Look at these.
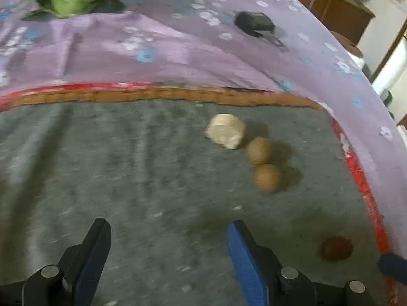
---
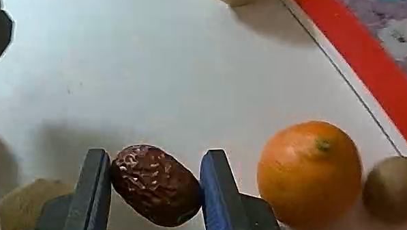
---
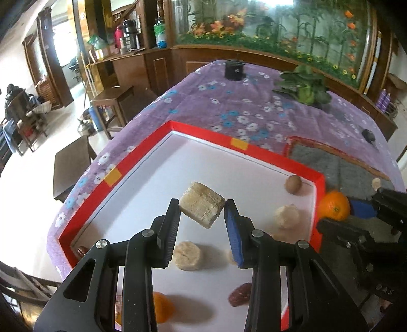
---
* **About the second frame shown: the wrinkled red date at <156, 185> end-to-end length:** 0.03 meters
